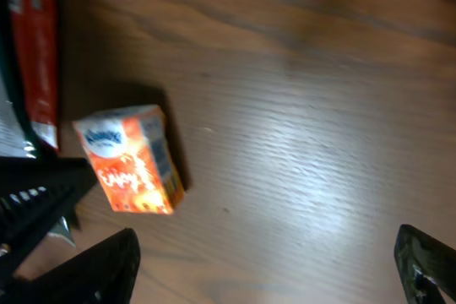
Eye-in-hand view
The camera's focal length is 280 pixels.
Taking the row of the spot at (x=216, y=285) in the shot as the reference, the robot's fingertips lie above it.
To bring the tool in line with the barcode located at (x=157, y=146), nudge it left.
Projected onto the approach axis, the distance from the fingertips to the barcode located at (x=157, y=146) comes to 3.6in.
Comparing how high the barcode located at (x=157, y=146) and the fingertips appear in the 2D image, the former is higher.
